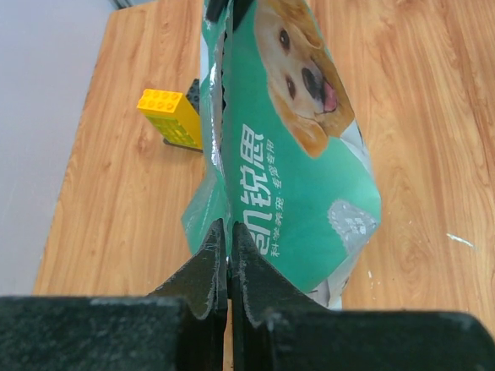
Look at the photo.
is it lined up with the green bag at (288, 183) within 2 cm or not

no

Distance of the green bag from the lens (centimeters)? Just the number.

19.8

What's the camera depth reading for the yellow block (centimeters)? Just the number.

48.1

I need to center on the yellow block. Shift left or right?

left

